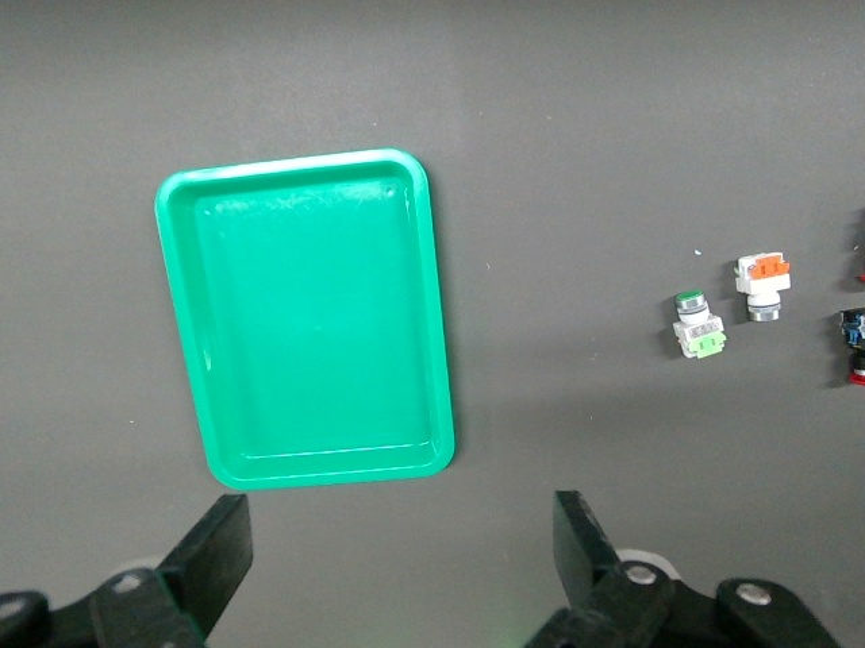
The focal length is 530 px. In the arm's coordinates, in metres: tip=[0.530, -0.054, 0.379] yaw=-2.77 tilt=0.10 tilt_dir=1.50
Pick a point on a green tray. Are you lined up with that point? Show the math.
Green tray: pixel (302, 259)
Spot straight below the gripper: (441, 328)
Error right in the picture ≈ -0.142 m
Error up in the picture ≈ 0.069 m
Picture right, in the arm's axes = (cos(yaw), sin(yaw)) = (cos(-2.77), sin(-2.77)) = (-0.932, -0.363)
Picture up, in the arm's axes = (-sin(yaw), cos(yaw)) = (0.363, -0.932)
Move = error right * picture right + error up * picture up = -0.142 * (-0.932, -0.363) + 0.069 * (0.363, -0.932) = (0.157, -0.013) m
New position = tip + move = (0.530, -0.054) + (0.157, -0.013) = (0.687, -0.067) m
Length of the move = sqrt(0.157^2 + (-0.013)^2) = 0.158 m
Lined up (within 0.02 m)? 0.158 >= 0.02, so no
